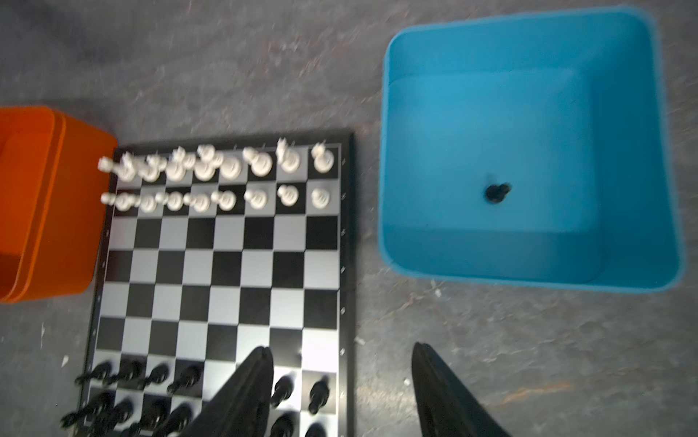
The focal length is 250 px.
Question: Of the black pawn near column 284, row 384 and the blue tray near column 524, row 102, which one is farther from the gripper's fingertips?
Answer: blue tray

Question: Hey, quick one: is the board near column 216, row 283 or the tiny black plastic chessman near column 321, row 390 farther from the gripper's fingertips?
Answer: board

